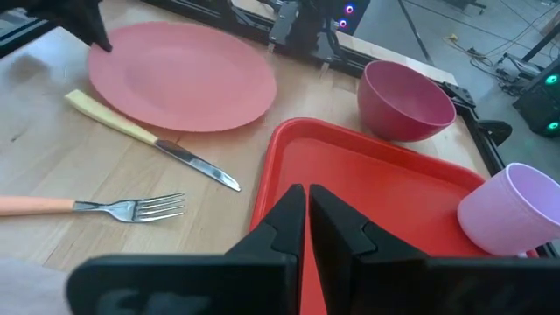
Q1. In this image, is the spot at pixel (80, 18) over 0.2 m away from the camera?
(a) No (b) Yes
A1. (b) Yes

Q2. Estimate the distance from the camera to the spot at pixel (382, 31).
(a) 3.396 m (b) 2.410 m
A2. (a) 3.396 m

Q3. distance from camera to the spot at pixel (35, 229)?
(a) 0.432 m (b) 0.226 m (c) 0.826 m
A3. (b) 0.226 m

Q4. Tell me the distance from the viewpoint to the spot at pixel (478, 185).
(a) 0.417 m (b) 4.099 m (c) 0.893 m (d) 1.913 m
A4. (a) 0.417 m

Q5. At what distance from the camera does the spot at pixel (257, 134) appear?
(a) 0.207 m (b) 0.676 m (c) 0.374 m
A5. (c) 0.374 m

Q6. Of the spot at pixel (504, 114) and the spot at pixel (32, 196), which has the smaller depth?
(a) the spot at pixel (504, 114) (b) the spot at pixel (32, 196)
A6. (b) the spot at pixel (32, 196)

